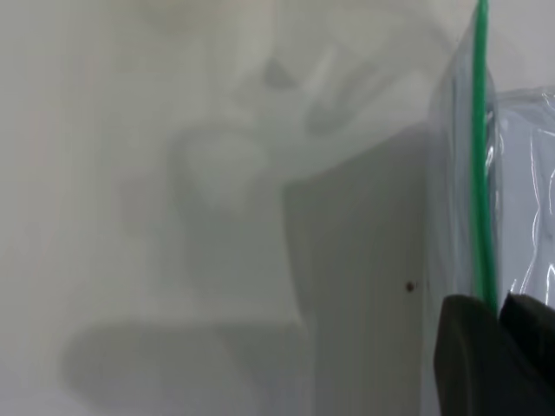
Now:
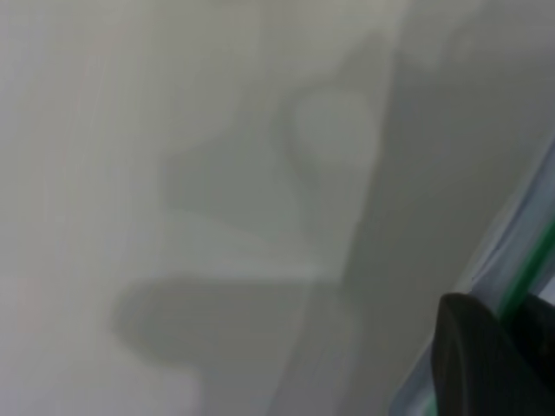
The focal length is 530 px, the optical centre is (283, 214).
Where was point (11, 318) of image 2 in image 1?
out of view
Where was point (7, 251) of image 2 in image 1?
out of view
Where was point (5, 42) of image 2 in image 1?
out of view
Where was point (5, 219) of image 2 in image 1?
out of view
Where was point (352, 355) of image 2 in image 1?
out of view
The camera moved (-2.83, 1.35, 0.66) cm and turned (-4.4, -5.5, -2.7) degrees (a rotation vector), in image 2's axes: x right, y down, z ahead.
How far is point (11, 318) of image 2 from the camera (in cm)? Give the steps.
In image 1: out of view, so can't triangulate
Estimated depth ~ 21.0 cm
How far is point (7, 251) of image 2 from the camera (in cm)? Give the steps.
In image 1: out of view, so can't triangulate
Estimated depth ~ 21.2 cm
